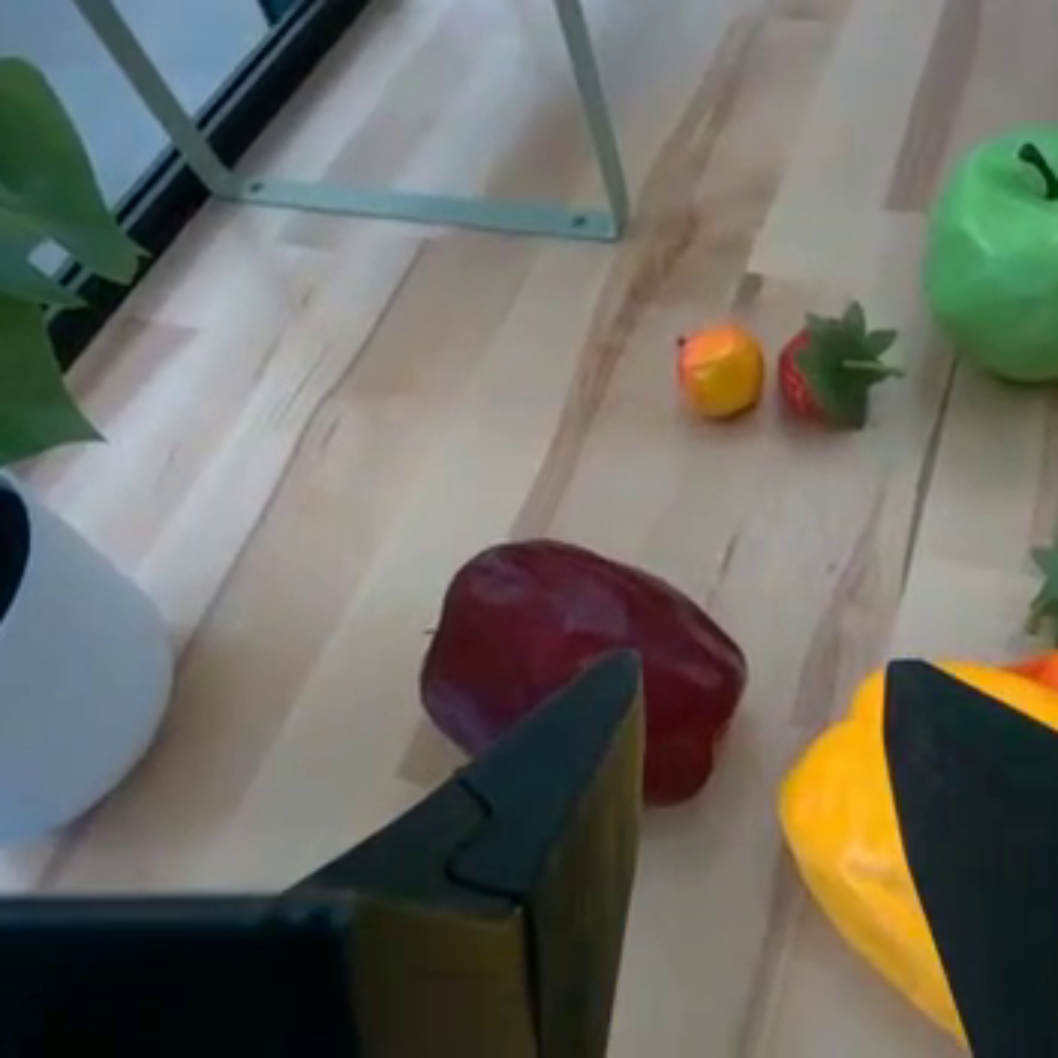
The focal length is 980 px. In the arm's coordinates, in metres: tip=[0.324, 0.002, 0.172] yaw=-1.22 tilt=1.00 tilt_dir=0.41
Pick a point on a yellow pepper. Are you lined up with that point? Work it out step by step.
Yellow pepper: at (852, 782)
Going straight down, the gripper lands at: (788, 1005)
Offset right in the image ≈ 0.017 m
Offset up in the image ≈ 0.032 m
Image right, in the arm's axes = (cos(yaw), sin(yaw)) = (cos(-1.22), sin(-1.22)) = (0.344, -0.939)
Image up, in the arm's axes = (-sin(yaw), cos(yaw)) = (0.939, 0.344)
Move = offset right × image right + offset up × image up = 0.017 × (0.344, -0.939) + 0.032 × (0.939, 0.344) = (0.036, -0.005) m
New position = tip + move = (0.324, 0.002) + (0.036, -0.005) = (0.360, -0.003) m
Length of the move = √(0.036² + (-0.005)²) = 0.036 m
Lined up (within 0.02 m)? 0.036 ≥ 0.02, so no
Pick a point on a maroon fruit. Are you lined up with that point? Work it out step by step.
Maroon fruit: at (551, 605)
Going straight down, the gripper lands at: (788, 1005)
Offset right in the image ≈ -0.051 m
Offset up in the image ≈ 0.081 m
Image right, in the arm's axes = (cos(yaw), sin(yaw)) = (cos(-1.22), sin(-1.22)) = (0.344, -0.939)
Image up, in the arm's axes = (-sin(yaw), cos(yaw)) = (0.939, 0.344)
Move = offset right × image right + offset up × image up = -0.051 × (0.344, -0.939) + 0.081 × (0.939, 0.344) = (0.059, 0.076) m
New position = tip + move = (0.324, 0.002) + (0.059, 0.076) = (0.383, 0.078) m
Length of the move = √(0.059² + 0.076²) = 0.096 m
Lined up (within 0.02 m)? 0.096 ≥ 0.02, so no
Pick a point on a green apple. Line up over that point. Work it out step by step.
Green apple: at (1050, 226)
Going straight down, the gripper lands at: (788, 1005)
Offset right in the image ≈ 0.092 m
Offset up in the image ≈ 0.189 m
Image right, in the arm's axes = (cos(yaw), sin(yaw)) = (cos(-1.22), sin(-1.22)) = (0.344, -0.939)
Image up, in the arm's axes = (-sin(yaw), cos(yaw)) = (0.939, 0.344)
Move = offset right × image right + offset up × image up = 0.092 × (0.344, -0.939) + 0.189 × (0.939, 0.344) = (0.209, -0.021) m
New position = tip + move = (0.324, 0.002) + (0.209, -0.021) = (0.533, -0.019) m
Length of the move = √(0.209² + (-0.021)²) = 0.210 m
Already lined up (within 0.02 m)? 0.210 ≥ 0.02, so no
